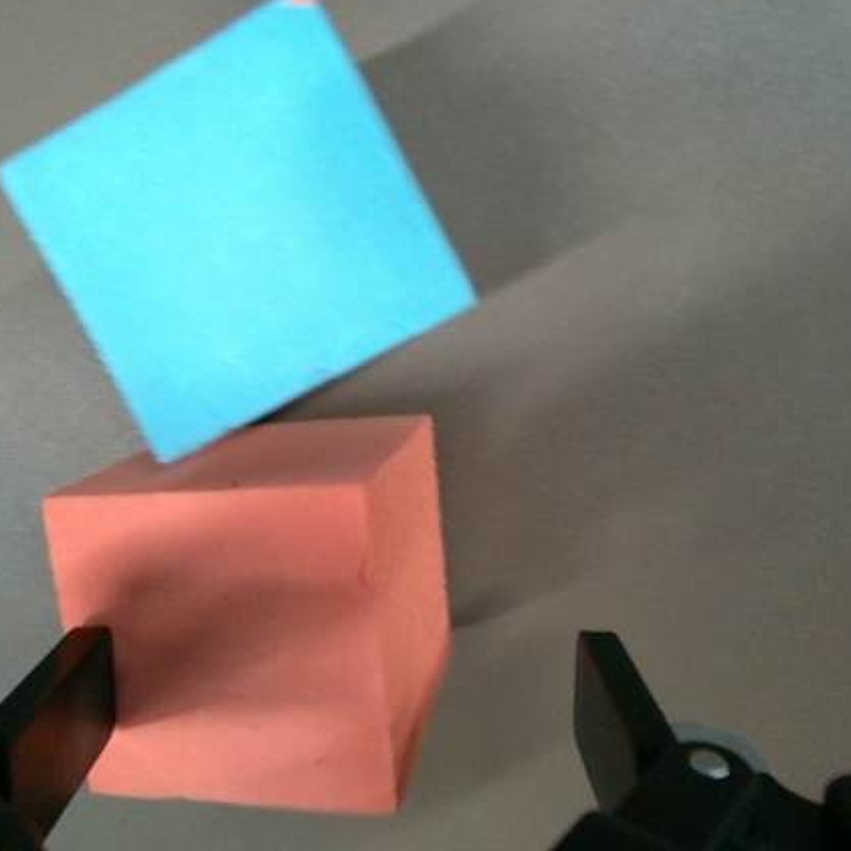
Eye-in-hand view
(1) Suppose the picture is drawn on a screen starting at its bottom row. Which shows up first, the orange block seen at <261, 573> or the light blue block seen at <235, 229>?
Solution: the orange block
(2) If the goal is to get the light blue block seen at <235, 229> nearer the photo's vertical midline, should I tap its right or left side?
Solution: left
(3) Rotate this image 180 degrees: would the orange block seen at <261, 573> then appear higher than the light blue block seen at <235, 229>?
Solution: yes
